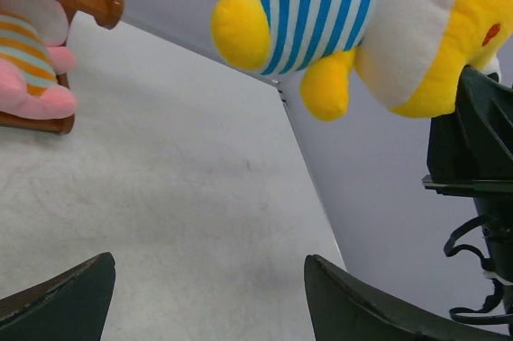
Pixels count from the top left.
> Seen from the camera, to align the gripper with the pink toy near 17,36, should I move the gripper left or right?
left
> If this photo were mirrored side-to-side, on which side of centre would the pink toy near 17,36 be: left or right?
right
